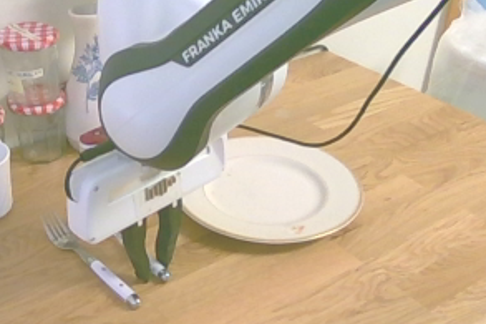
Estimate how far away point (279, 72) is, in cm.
54.4
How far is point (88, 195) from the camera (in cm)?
62.0
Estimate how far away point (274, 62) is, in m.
0.412
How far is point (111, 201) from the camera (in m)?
0.645
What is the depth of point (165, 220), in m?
0.740
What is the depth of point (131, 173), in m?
0.646
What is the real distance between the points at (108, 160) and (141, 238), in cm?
11.2
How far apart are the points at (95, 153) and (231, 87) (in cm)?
21.8
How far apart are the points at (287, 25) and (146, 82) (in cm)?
11.1
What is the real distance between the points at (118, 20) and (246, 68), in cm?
18.1
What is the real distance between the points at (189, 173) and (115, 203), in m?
0.102
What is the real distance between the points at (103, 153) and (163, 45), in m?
0.192
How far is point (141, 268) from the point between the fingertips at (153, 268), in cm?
3.6
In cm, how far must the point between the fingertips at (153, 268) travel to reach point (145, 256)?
4.3
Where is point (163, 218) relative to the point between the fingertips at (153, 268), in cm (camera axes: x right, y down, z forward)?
1.1, -5.8, -2.6
